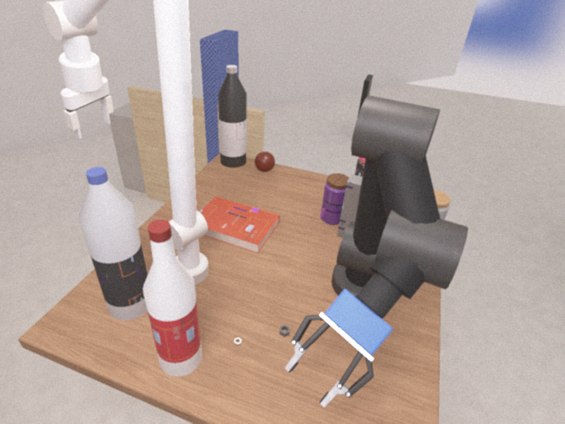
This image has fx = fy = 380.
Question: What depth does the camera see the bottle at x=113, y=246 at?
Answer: 62.5 cm.

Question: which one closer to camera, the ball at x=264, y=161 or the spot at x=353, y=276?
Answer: The spot at x=353, y=276.

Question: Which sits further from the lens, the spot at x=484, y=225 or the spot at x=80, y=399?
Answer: The spot at x=484, y=225.

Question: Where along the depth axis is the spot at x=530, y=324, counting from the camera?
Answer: 189.0 cm.

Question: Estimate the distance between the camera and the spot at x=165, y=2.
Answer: 49.5 cm.

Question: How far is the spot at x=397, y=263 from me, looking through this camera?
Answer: 53.3 cm.

